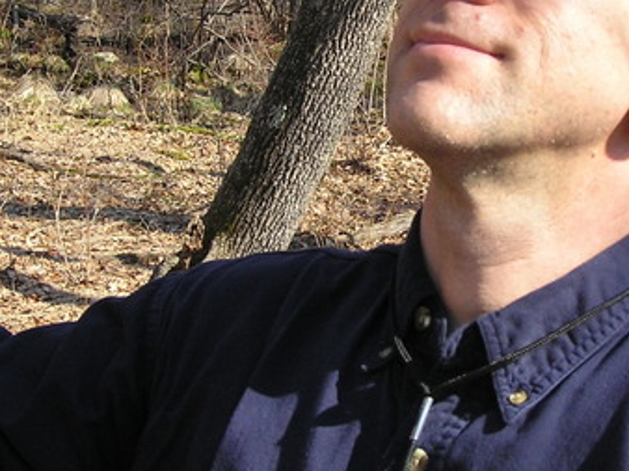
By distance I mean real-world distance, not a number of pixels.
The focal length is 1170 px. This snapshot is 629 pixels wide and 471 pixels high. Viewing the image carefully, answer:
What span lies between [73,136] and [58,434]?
10684 millimetres

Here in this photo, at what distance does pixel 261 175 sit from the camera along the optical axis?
18.0 ft

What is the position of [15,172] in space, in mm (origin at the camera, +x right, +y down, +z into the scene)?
(-2583, -567, 10655)

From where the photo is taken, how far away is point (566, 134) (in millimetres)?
1453

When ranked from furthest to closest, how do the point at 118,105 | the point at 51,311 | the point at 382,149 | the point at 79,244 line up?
the point at 118,105 > the point at 382,149 > the point at 79,244 > the point at 51,311

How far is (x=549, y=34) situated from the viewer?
144 centimetres

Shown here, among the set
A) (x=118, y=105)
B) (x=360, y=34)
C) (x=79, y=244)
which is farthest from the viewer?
(x=118, y=105)

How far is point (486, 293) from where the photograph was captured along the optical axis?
1.47m

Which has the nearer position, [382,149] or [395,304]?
[395,304]

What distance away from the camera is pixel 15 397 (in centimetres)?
165

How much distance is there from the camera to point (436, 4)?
148cm

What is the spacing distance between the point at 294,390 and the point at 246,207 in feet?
13.4

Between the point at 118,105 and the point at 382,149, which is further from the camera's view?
the point at 118,105

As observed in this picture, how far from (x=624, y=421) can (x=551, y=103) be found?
1.32ft

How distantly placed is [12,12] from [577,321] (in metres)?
13.4

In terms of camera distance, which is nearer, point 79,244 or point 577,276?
point 577,276

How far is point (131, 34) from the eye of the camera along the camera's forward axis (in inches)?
554

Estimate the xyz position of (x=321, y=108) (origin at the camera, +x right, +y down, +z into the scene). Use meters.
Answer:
(0.03, -0.57, 5.33)

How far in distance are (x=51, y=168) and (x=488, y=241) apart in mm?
9739

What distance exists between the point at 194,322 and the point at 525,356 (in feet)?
1.64

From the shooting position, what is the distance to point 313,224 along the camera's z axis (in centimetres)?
920

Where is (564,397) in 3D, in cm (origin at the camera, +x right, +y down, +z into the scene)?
(29, 19, 133)

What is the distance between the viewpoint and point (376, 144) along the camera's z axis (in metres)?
11.4
